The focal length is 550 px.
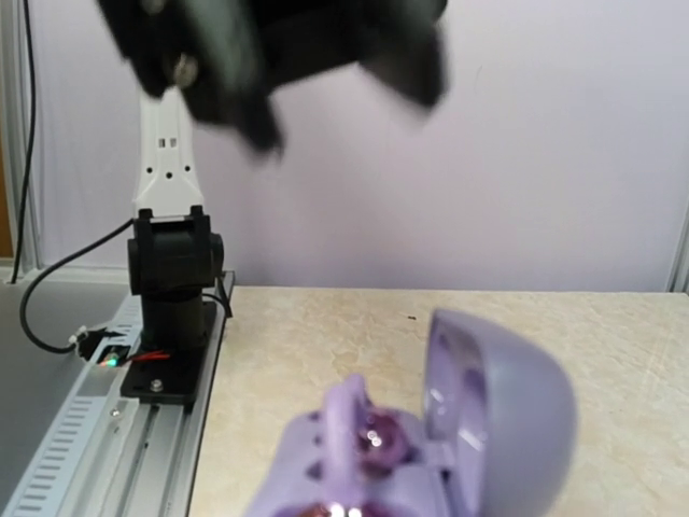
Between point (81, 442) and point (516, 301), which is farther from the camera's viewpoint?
point (516, 301)

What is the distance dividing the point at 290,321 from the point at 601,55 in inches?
22.27

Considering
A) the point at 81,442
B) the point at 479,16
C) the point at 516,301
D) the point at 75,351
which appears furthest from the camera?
the point at 516,301

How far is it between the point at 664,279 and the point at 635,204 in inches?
6.43

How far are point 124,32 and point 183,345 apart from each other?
0.43 m

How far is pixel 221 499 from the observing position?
371 millimetres

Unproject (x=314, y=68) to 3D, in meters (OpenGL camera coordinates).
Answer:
(-0.007, 0.056, -0.156)

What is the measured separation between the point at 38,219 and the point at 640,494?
31.01 inches

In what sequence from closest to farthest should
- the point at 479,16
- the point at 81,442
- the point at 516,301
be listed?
the point at 81,442 → the point at 479,16 → the point at 516,301

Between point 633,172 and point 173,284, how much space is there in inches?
27.09

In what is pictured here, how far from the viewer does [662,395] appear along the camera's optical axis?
525mm

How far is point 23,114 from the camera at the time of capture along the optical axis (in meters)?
0.66

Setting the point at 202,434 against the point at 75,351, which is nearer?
the point at 202,434

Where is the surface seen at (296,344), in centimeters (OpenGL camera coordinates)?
(-4.6, -9.3, -59.2)

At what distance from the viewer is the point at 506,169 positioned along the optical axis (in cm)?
75.7

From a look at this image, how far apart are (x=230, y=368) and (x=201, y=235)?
0.14 metres

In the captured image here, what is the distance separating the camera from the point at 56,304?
63.4cm

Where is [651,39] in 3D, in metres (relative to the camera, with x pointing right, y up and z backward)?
(0.457, 0.320, -0.706)

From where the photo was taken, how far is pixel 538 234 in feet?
2.62

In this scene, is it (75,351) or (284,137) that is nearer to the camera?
(75,351)

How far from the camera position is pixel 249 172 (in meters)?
0.72

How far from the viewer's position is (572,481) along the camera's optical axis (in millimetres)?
404

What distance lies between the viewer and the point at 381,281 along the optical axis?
79.9 cm
